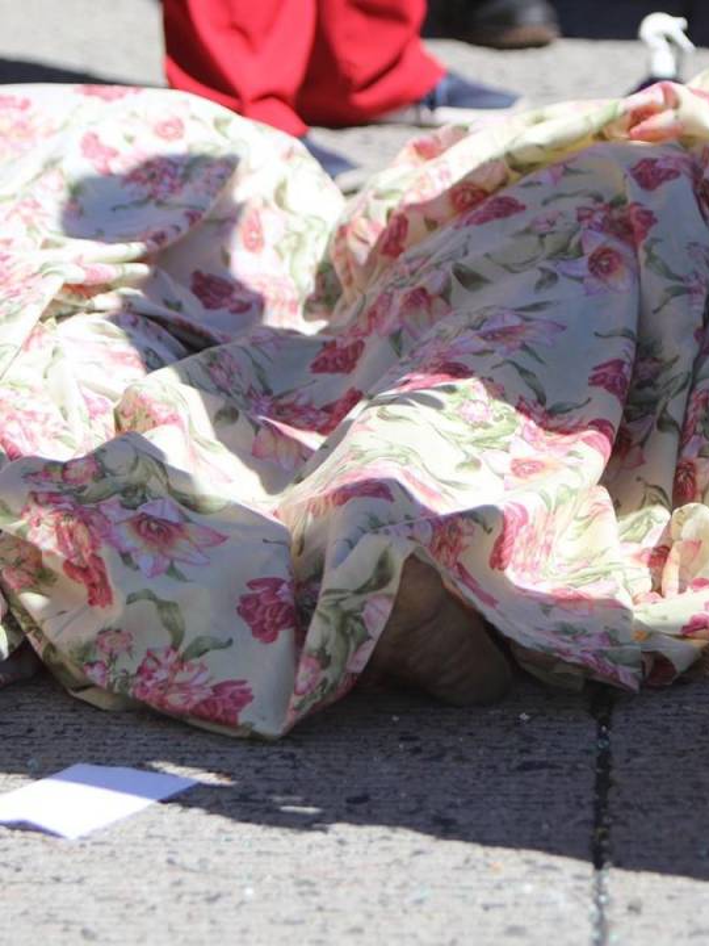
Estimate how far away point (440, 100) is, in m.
9.857
